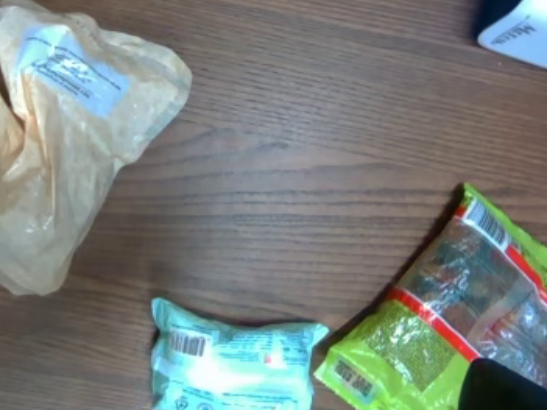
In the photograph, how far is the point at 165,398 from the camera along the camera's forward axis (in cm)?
33.8

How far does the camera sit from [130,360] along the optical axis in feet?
1.198

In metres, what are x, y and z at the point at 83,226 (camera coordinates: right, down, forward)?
(-0.129, 0.015, 0.327)

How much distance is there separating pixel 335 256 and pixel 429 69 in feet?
0.515

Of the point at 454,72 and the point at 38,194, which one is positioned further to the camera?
the point at 454,72

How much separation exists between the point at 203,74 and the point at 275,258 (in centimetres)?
14.6

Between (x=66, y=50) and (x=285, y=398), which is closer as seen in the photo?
(x=66, y=50)

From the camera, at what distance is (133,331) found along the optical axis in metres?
0.364

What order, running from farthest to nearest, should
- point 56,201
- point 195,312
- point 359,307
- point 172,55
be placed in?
1. point 359,307
2. point 195,312
3. point 172,55
4. point 56,201

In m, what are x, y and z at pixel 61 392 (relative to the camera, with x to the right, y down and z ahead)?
(-0.157, 0.140, 0.355)

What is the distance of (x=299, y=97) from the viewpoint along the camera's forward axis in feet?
1.255

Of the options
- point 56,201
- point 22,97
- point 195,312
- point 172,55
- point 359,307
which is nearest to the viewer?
point 22,97

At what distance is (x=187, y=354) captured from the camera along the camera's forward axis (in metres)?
0.332

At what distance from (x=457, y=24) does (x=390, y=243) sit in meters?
0.173

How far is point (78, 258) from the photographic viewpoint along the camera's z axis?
0.352 meters

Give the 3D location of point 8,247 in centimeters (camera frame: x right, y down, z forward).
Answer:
(-16.8, 2.7, 29.9)

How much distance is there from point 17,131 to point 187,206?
131 millimetres

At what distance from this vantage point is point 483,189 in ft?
1.379

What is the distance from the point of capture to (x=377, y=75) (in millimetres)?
395

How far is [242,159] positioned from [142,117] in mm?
83

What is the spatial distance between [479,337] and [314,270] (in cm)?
12.6

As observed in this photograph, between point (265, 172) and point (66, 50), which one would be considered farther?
point (265, 172)

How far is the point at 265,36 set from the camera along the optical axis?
374 mm
